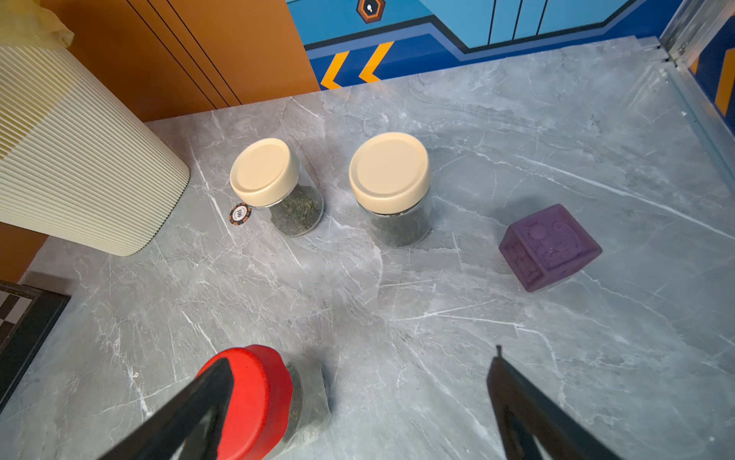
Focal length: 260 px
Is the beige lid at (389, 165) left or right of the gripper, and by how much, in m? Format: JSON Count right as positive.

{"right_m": 0.027}

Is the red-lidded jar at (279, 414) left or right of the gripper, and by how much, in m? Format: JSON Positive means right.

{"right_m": -0.056}

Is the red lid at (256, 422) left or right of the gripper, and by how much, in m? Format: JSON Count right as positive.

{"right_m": -0.067}

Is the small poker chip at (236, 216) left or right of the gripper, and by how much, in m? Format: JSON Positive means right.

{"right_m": -0.213}

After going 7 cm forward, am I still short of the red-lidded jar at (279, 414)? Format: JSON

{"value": false}

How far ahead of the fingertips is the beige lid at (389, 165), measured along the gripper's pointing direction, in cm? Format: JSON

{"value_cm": 19.3}

